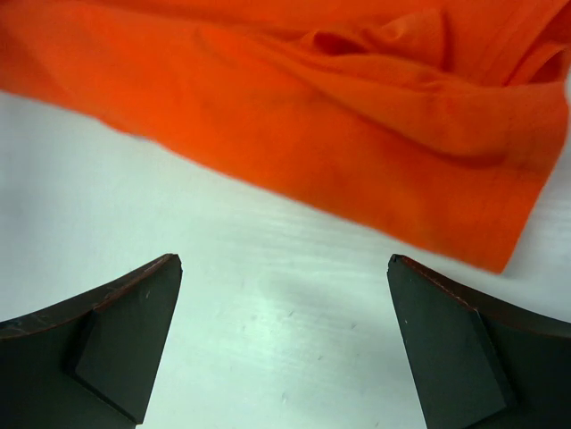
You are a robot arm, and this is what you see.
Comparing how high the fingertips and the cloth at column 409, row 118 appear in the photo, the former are lower.
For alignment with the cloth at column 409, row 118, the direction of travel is right.
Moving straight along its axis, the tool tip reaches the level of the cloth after 5.2 centimetres.
